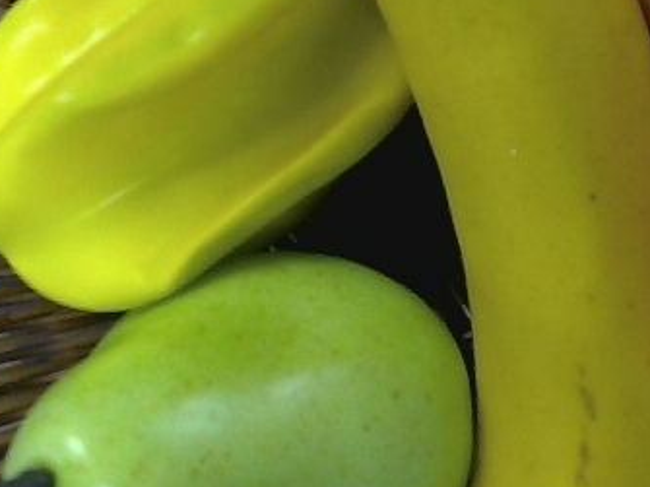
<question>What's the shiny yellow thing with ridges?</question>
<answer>A star fruit</answer>
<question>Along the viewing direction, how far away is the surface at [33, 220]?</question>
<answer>16 cm.</answer>
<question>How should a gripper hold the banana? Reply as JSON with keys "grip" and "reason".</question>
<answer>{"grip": "gentle, around the middle", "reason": "it bruises easily"}</answer>
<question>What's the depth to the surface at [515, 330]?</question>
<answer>15 cm.</answer>
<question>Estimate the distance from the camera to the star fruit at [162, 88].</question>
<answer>15 cm.</answer>
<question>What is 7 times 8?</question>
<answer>Seven times eight is 56.</answer>
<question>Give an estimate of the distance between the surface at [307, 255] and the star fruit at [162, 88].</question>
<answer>4 cm.</answer>
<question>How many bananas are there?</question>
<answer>Just one</answer>
